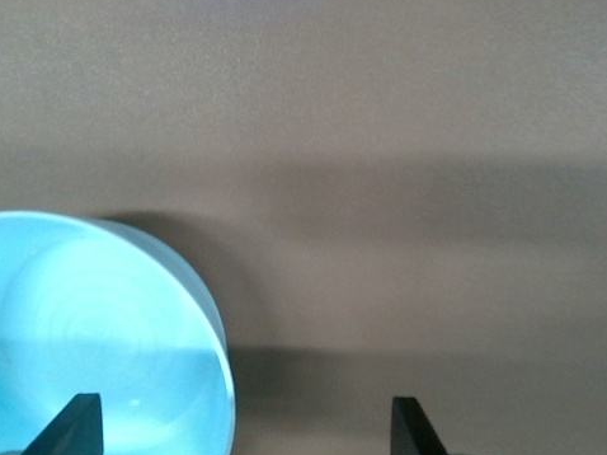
tool tip to the bowl at (41,341) - 9 centimeters
